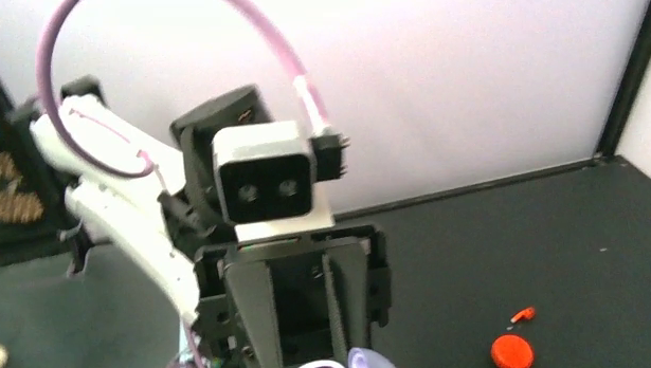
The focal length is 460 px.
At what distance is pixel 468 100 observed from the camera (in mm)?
802

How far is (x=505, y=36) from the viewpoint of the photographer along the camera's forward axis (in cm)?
74.2

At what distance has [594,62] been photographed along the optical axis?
812mm

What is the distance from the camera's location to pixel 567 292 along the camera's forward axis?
64.1 centimetres

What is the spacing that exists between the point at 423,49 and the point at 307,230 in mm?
570

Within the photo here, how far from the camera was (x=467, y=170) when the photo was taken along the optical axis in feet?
2.96

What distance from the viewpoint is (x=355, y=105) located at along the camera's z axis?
0.76 metres

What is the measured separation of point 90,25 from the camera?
60.5cm

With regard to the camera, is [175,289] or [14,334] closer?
[175,289]

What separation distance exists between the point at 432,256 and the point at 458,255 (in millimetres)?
42

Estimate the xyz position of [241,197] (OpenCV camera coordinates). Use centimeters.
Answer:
(-3.7, 0.6, 20.5)

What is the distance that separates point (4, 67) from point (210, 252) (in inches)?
21.75

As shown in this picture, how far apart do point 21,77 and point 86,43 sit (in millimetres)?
99

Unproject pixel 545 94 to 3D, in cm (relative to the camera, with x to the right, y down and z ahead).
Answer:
(40.7, -16.5, 83.1)

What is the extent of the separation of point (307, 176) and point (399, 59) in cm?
57.2

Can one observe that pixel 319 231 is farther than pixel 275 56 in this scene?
No

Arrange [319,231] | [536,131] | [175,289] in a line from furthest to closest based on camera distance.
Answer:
[536,131], [175,289], [319,231]

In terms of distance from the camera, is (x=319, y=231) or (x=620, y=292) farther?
(x=620, y=292)

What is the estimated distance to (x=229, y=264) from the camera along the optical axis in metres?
0.22

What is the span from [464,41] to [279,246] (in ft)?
2.04

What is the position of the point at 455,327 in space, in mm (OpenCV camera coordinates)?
(178, 196, 614)

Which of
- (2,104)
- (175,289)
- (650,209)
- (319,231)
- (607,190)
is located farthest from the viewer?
(607,190)

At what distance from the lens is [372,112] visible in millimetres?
775
